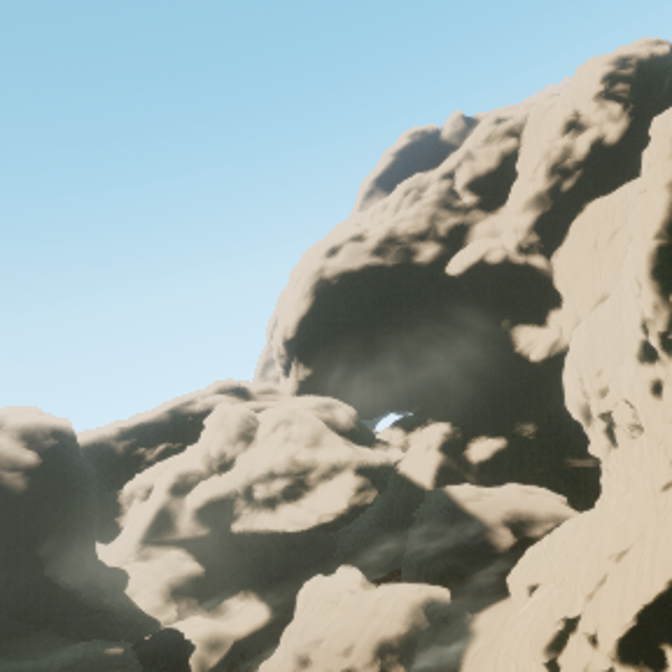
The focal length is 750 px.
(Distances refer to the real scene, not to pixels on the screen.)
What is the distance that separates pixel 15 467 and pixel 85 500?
24.8ft

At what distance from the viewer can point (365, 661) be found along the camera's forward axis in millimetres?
66720

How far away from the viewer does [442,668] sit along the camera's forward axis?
6840 cm

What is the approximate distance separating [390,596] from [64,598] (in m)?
29.7

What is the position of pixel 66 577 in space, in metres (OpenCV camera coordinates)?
(-24.88, 22.52, 75.52)

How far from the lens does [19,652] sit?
210 feet

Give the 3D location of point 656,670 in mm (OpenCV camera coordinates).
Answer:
(16536, 16954, 37647)

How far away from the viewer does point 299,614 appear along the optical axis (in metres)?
76.7

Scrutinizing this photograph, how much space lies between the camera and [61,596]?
7181cm

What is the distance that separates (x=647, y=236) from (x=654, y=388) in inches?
481

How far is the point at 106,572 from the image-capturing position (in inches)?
3131

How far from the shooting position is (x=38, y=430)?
81.8m

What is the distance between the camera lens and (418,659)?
70.7 m

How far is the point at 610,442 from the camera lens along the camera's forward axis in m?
65.8

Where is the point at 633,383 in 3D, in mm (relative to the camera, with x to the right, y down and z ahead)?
(21389, 3303, 51467)
